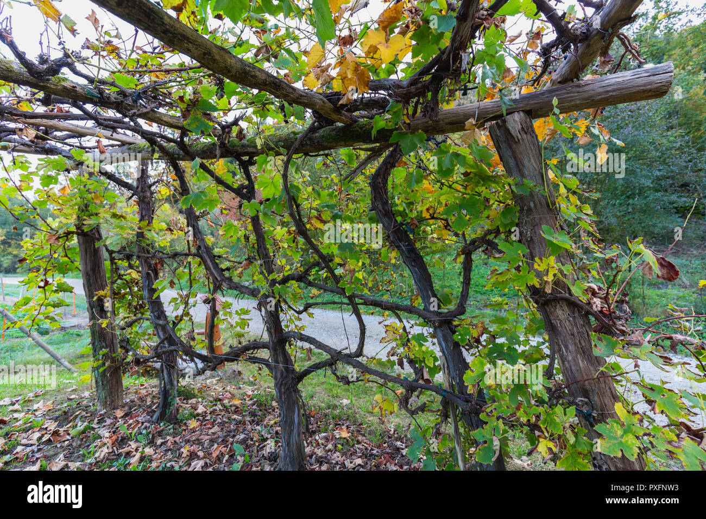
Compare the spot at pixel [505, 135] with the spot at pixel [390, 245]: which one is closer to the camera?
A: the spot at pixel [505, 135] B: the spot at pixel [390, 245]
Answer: A
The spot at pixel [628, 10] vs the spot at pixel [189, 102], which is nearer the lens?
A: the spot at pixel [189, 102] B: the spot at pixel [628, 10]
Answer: B
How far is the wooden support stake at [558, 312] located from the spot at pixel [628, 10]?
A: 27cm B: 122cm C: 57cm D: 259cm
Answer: B
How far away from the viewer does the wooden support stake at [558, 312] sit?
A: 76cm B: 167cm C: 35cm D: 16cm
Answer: B
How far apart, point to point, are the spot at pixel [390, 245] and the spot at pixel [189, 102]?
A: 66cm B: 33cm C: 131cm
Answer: C
